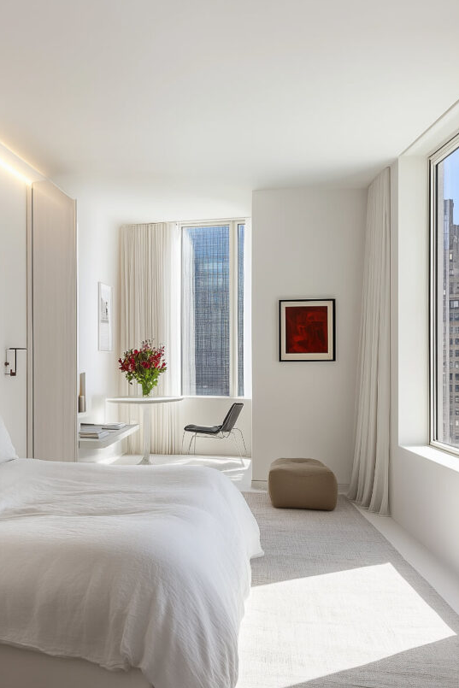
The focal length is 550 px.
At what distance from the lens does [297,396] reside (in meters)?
5.27

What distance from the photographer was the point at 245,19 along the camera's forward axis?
2590 millimetres

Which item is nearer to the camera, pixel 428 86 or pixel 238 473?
pixel 428 86

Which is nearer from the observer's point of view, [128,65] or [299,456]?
[128,65]

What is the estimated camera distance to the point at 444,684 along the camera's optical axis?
6.82ft

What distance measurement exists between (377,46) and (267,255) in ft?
8.63

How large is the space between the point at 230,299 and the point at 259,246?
1667 millimetres

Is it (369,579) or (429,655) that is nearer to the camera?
(429,655)

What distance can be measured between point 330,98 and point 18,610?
319 cm

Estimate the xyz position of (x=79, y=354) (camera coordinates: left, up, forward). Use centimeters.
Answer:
(157, -11, 572)

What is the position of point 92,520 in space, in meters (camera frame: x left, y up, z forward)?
(0.57, -0.74, 2.25)

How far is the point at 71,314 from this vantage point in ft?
15.2

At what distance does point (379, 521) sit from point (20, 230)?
147 inches

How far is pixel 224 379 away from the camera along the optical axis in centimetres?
698

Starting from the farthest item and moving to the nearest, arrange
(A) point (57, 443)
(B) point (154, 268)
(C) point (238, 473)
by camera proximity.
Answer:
(B) point (154, 268), (C) point (238, 473), (A) point (57, 443)

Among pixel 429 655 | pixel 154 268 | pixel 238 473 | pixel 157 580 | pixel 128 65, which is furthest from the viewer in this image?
pixel 154 268

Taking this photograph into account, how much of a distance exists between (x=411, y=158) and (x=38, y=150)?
2.89 meters

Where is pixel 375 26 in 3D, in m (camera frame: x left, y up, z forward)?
(-0.69, 1.49, 2.65)

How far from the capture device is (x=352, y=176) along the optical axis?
194 inches

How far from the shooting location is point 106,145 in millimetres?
4145

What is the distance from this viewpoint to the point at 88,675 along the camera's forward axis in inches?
74.6

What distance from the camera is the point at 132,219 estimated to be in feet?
22.0

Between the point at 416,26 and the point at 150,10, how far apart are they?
1236 mm
